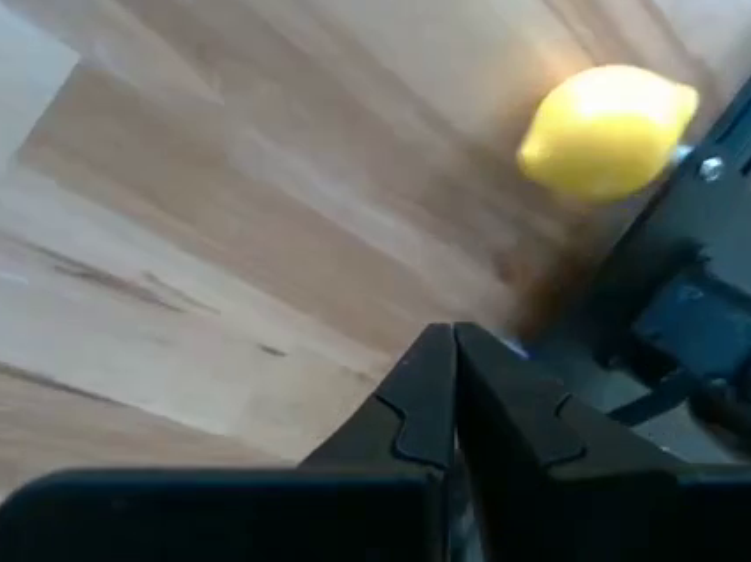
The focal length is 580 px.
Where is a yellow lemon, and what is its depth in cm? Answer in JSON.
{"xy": [612, 119], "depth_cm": 18.1}
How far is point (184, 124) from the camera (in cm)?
15.7
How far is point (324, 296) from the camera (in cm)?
19.7
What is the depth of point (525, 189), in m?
0.217
